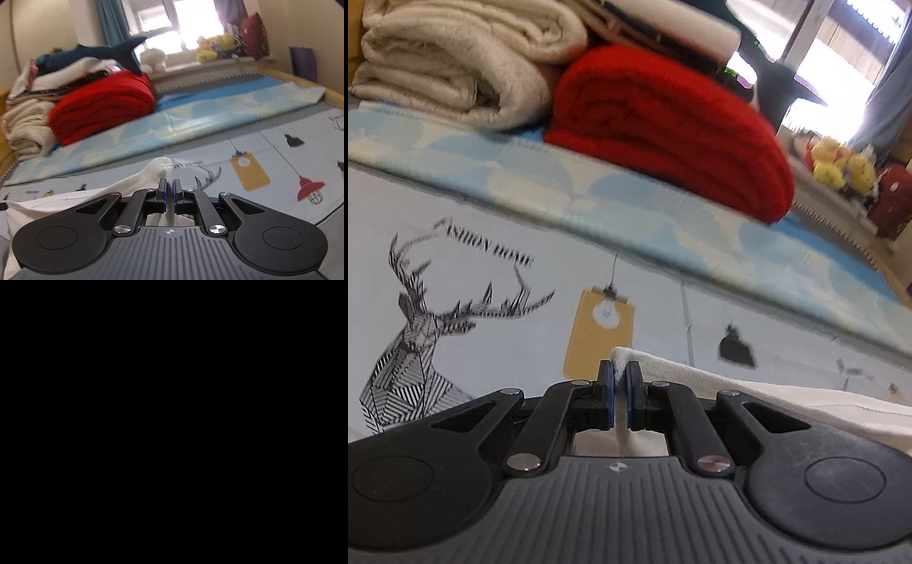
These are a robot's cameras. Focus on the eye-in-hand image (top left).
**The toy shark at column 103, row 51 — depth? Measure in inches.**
About 28.8 inches.

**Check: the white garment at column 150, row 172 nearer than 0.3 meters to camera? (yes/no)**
yes

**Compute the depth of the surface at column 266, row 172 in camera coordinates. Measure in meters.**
About 0.288 meters from the camera.

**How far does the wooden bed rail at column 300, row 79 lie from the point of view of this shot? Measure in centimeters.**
Looks like 61.0 centimeters.

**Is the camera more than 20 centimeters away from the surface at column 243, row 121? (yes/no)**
yes

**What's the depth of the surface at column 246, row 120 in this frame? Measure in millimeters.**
Around 471 millimeters.

